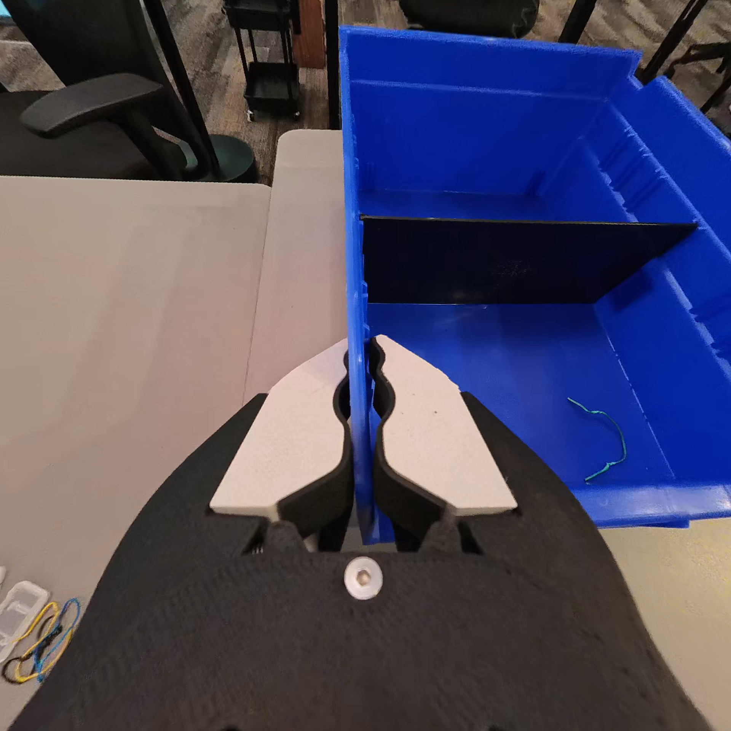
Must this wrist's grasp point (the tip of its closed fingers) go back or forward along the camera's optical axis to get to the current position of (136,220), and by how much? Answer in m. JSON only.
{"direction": "forward", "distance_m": 0.193}

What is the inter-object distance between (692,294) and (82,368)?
17.16 inches

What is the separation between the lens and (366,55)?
0.199 meters

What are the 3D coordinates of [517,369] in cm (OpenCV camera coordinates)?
(10.4, 0.2, 21.0)

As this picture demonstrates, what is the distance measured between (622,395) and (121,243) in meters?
0.465

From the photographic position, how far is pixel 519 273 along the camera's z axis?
201mm

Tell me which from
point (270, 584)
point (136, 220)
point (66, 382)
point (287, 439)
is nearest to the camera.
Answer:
point (270, 584)

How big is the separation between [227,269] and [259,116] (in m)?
1.876

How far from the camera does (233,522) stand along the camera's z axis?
0.061m

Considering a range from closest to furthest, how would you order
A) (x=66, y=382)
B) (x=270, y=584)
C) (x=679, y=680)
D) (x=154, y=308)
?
(x=270, y=584) < (x=679, y=680) < (x=66, y=382) < (x=154, y=308)

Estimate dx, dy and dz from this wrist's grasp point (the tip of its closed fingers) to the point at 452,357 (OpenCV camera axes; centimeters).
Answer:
(5.9, 0.5, 6.8)

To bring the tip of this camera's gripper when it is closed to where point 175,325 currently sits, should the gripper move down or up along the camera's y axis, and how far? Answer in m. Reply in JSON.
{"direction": "up", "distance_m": 0.026}

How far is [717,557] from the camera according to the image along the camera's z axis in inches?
6.70

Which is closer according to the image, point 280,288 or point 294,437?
point 294,437

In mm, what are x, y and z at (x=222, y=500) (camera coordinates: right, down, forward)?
(-30, 28, 64)

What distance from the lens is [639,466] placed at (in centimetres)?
18.5

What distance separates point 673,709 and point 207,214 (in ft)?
1.422

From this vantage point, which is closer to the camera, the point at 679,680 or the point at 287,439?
the point at 287,439

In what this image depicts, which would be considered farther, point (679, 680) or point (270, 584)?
point (679, 680)

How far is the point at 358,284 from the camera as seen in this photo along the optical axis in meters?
0.116

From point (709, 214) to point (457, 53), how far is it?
18.1cm

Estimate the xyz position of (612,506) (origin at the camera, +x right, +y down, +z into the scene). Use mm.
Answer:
(98, 56, 122)

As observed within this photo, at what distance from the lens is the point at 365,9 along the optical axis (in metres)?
2.412

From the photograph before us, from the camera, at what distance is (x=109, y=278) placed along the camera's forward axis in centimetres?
29.9

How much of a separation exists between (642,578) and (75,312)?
18.03 inches

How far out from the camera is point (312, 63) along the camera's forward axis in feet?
6.248

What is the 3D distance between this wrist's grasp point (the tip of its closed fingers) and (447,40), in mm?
210
